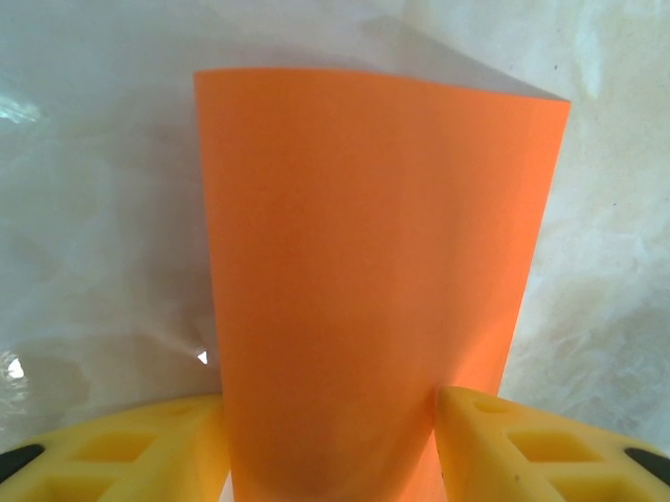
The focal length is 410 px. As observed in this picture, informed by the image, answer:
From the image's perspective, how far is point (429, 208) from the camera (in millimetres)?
88

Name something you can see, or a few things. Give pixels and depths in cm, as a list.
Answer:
- orange paper (366, 263): 8.3 cm

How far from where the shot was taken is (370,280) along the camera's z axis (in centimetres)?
8.5

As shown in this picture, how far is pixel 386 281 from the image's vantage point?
87mm

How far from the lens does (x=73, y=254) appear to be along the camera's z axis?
66mm

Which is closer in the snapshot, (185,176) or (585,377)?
(185,176)

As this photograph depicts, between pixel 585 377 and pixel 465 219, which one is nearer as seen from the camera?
pixel 465 219

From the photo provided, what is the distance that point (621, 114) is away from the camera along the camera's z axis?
0.339ft

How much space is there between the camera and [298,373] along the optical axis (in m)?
0.087

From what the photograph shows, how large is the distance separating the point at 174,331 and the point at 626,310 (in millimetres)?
144

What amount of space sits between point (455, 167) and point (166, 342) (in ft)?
0.227

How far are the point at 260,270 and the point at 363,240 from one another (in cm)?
2.1

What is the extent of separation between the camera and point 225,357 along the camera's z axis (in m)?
0.087

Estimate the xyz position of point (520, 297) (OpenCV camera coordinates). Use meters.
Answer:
(0.053, 0.012, 0.113)

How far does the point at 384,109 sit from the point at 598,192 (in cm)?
7.3

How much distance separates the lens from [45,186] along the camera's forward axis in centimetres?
6.1

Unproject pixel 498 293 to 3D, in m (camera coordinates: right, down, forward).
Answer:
(0.045, 0.010, 0.109)
